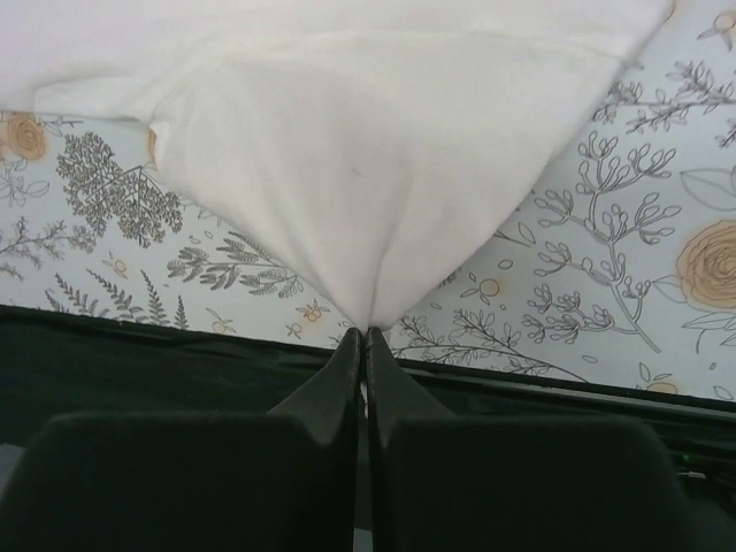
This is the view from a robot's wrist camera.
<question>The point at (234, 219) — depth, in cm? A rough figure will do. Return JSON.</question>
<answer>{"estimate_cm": 23}</answer>
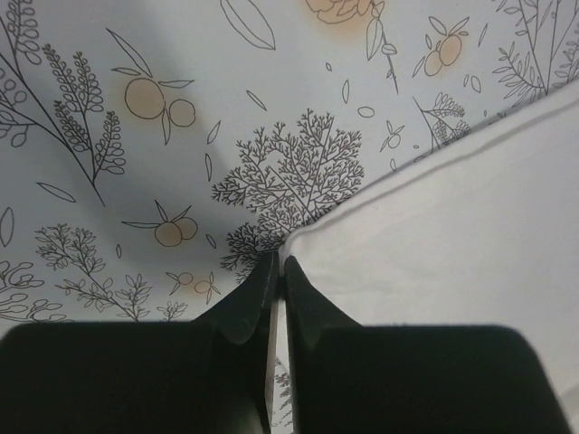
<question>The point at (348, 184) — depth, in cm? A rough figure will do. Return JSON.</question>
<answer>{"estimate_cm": 14}</answer>
